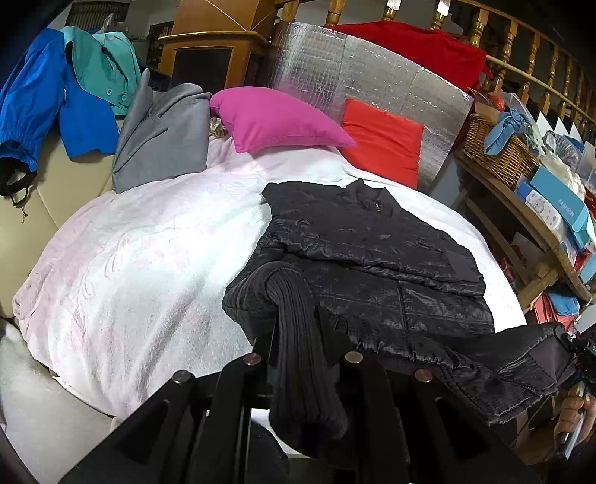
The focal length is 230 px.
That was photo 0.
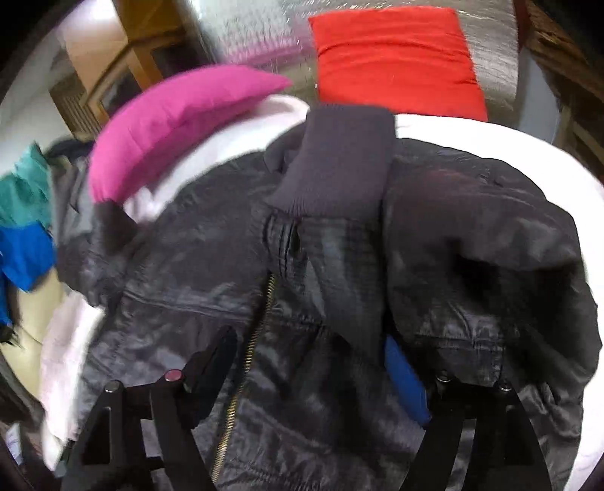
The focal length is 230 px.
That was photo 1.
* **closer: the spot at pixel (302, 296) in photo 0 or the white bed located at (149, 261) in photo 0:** the spot at pixel (302, 296) in photo 0
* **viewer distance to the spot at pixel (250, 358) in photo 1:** 0.146 m
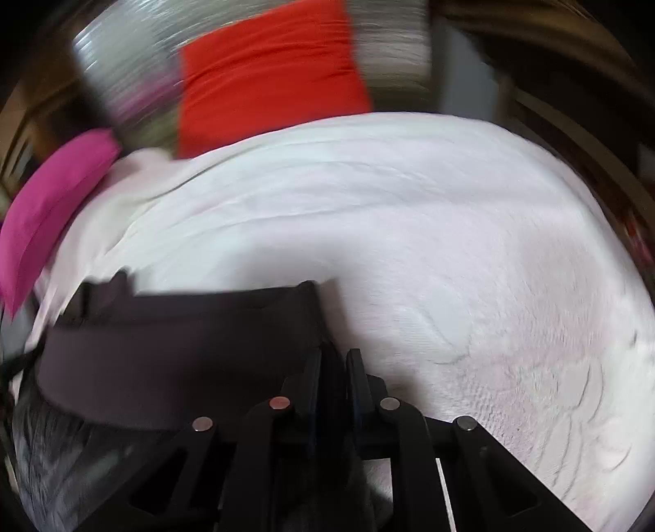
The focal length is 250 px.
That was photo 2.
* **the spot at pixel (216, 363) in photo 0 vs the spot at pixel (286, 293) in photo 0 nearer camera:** the spot at pixel (286, 293) in photo 0
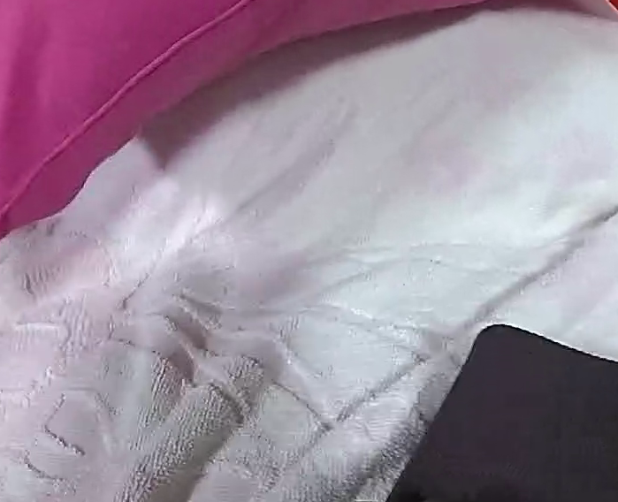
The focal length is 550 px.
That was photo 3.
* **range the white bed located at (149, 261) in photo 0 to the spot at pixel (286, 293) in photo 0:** 0.289 m
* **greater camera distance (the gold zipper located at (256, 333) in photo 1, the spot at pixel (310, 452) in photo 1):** the gold zipper located at (256, 333) in photo 1
